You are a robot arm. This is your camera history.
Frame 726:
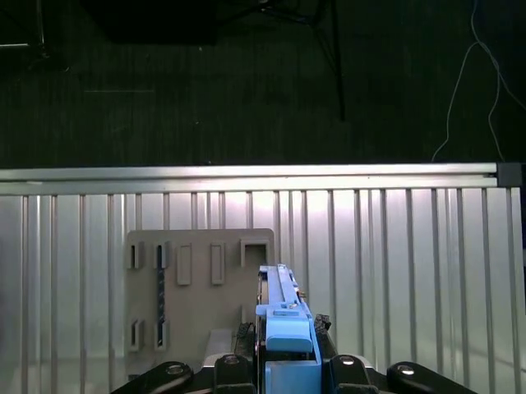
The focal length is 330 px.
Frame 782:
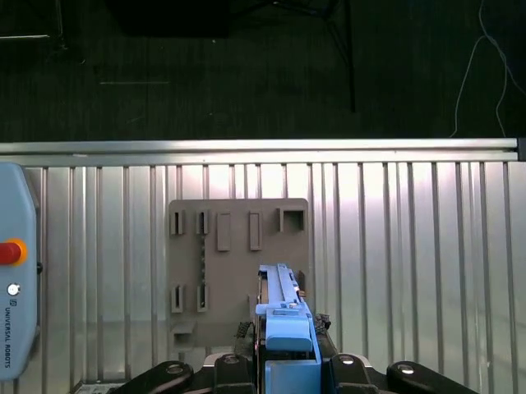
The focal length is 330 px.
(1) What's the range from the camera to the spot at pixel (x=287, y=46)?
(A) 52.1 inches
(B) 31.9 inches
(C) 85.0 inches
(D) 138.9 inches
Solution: A
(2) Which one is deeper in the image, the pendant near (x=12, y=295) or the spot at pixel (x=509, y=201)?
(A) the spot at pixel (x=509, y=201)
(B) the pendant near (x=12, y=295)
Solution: A
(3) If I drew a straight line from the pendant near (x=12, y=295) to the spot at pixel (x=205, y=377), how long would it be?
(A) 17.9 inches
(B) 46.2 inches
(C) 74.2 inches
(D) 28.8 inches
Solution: A
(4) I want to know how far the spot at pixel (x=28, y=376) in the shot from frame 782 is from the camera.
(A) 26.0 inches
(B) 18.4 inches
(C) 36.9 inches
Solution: B
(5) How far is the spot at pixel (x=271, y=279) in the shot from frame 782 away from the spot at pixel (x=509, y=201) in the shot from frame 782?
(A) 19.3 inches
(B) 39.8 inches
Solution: A
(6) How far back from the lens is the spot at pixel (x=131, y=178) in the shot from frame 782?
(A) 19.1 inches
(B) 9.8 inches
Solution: A
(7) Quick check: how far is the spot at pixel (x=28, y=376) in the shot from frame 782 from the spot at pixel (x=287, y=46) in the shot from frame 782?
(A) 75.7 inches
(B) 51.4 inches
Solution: B
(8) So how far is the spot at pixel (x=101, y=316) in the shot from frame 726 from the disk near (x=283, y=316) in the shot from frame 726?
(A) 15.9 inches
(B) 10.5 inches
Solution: A
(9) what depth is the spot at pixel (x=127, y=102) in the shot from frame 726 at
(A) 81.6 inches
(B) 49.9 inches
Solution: B
